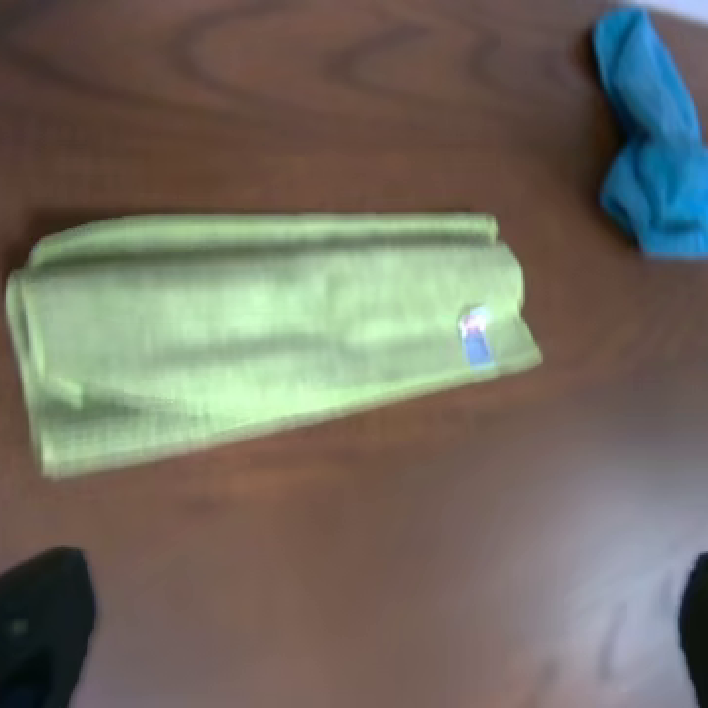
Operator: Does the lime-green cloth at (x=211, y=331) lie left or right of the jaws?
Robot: left
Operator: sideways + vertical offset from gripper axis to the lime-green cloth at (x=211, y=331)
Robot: 3.1 inches left / 2.0 inches down
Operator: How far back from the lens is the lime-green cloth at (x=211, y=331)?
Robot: around 11.9 inches
